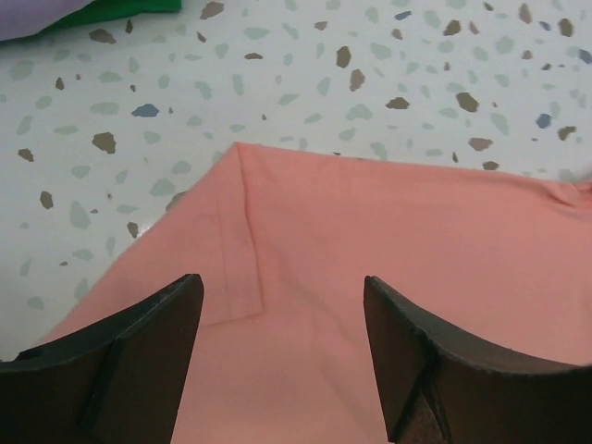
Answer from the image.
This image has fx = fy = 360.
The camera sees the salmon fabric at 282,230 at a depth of 270 mm.
